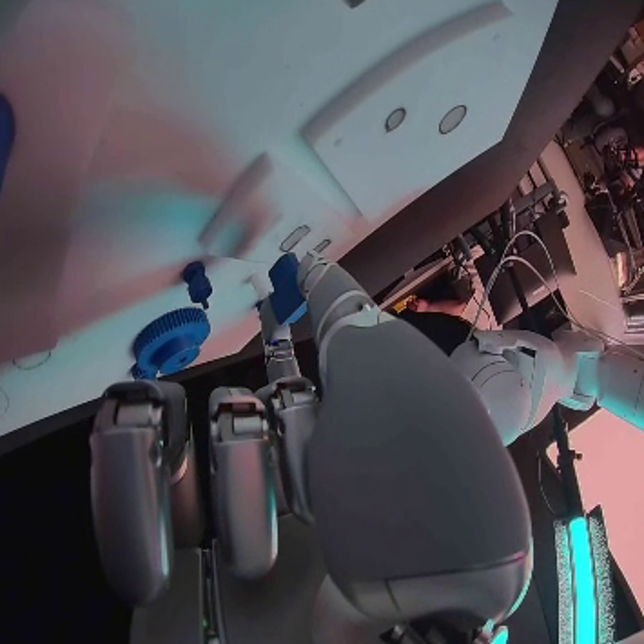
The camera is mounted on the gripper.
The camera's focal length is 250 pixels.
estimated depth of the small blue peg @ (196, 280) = 132 millimetres
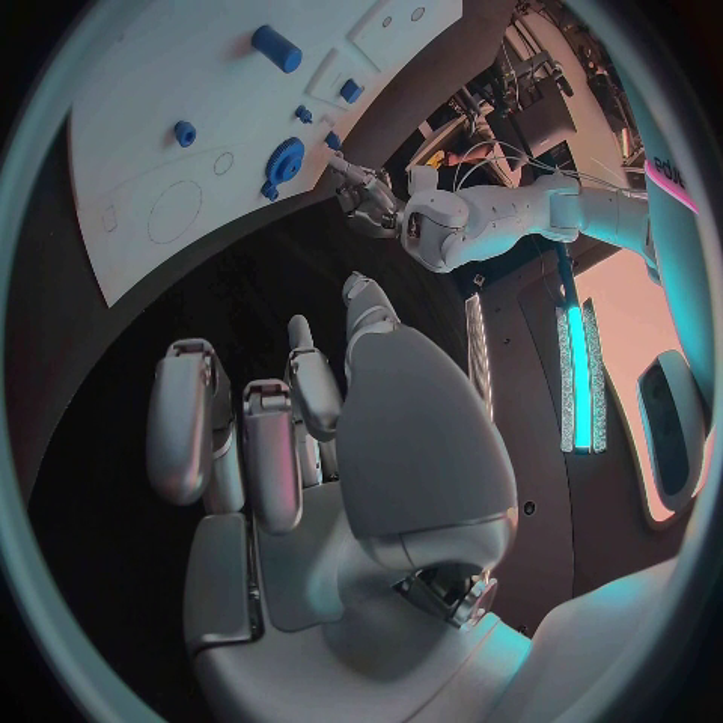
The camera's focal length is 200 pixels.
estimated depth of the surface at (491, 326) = 2008 millimetres
